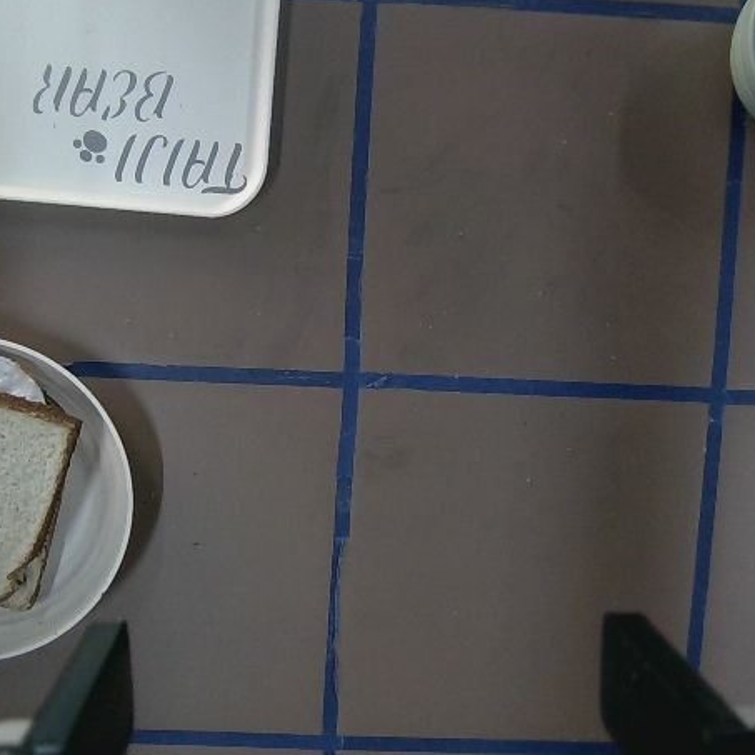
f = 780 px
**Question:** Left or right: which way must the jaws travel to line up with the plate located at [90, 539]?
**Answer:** left

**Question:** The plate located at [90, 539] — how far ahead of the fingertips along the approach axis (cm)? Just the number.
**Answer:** 31

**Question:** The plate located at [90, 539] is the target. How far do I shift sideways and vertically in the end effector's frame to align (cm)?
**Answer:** left 15; down 9

